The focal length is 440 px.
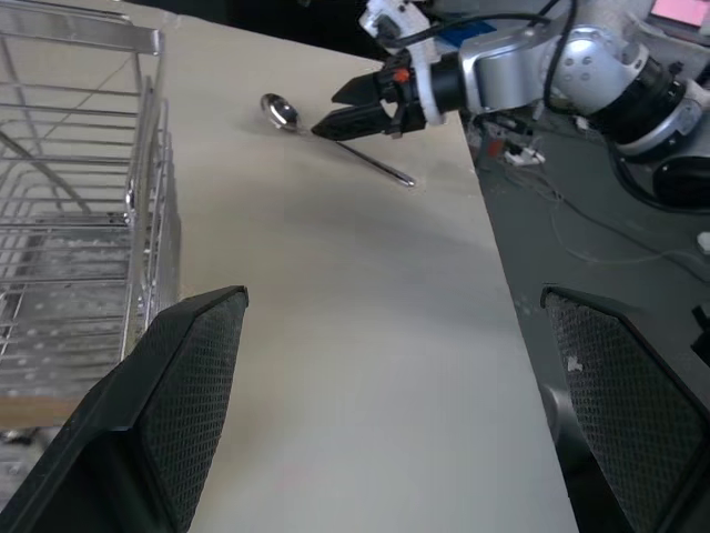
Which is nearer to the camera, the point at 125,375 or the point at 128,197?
the point at 125,375

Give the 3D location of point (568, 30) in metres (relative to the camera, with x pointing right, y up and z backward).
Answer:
(0.147, 0.163, -0.298)

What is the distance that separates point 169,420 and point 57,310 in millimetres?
229

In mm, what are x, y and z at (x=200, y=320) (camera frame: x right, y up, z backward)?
(-27, -9, -76)

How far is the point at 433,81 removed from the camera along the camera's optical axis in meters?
0.346

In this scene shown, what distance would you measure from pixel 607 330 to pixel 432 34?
12.58 inches

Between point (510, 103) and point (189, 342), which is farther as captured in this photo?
point (510, 103)

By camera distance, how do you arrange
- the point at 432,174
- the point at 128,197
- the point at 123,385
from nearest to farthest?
the point at 123,385, the point at 128,197, the point at 432,174

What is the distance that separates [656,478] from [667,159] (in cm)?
33.1

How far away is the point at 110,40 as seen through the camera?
0.633 ft

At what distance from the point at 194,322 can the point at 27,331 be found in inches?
8.72

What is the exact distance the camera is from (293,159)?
16.38 inches

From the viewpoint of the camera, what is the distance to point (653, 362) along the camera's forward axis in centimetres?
6.6

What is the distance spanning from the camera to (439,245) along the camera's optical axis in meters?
0.369

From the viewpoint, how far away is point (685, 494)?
0.061 m

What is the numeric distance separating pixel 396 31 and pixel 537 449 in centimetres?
31.2

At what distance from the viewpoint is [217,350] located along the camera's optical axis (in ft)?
0.275

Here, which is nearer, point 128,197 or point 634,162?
point 128,197

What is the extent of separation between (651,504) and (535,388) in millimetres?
237

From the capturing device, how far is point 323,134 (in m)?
0.413

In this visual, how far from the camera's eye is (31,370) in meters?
0.221

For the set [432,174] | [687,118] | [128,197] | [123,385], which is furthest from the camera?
[432,174]

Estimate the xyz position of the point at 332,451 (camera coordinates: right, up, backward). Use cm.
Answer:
(-1.2, -9.6, -22.7)
